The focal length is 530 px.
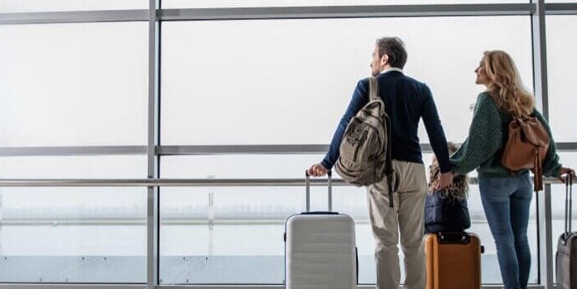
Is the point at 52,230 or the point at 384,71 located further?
the point at 52,230

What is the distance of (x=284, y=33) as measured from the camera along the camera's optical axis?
3.93 m

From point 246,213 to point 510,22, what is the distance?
2353mm

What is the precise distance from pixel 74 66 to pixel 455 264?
2986 millimetres

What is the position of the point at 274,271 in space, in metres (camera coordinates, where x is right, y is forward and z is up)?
(-0.10, 3.70, -0.90)

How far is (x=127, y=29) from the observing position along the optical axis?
12.7ft

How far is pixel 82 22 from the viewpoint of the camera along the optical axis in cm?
387

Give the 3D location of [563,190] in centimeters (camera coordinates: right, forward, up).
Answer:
(193, 373, -32)

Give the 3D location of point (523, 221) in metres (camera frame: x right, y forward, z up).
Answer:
(1.27, 2.87, -0.42)

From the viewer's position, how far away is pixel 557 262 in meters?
2.90

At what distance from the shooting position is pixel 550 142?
2915 mm

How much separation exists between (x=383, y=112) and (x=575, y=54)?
2.06 meters

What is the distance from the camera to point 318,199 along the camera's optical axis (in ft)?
12.3

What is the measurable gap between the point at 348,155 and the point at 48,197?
235 cm

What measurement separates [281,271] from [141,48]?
190 cm

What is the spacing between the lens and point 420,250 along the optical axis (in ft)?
9.15

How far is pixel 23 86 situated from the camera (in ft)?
12.8

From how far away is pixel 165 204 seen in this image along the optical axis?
367 centimetres

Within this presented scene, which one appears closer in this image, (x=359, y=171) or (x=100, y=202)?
(x=359, y=171)

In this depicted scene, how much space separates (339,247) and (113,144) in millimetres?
1958

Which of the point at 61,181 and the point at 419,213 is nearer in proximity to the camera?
the point at 419,213
